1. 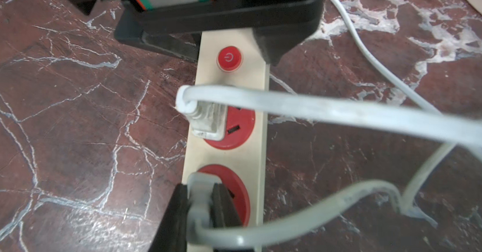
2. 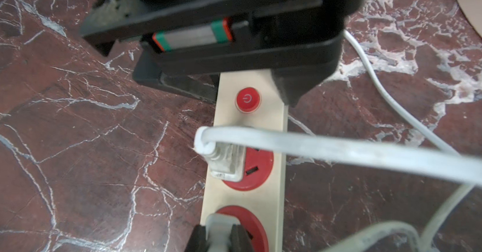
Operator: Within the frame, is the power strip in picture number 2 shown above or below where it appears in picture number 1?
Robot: below
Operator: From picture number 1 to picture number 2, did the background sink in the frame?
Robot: yes
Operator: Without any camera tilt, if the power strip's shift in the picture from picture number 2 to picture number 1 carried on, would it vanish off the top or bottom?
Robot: top
